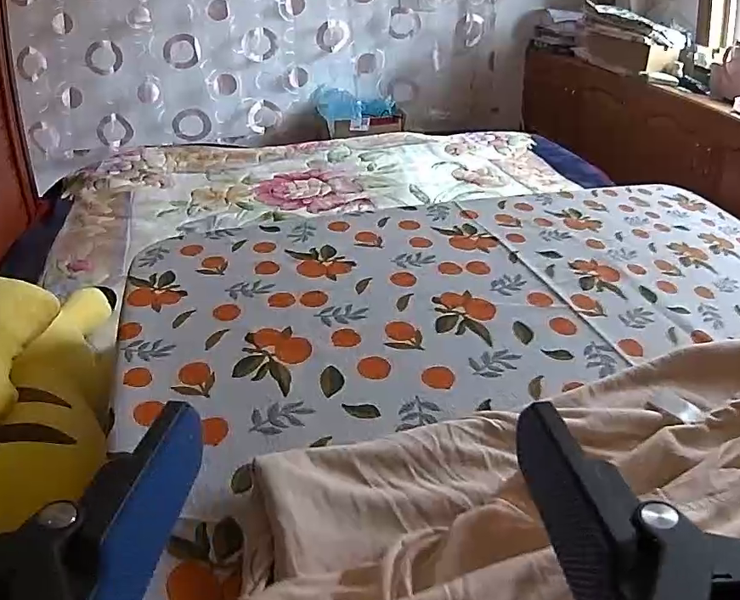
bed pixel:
[371, 304]
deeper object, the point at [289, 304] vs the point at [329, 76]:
point at [329, 76]
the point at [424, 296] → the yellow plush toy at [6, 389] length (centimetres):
35
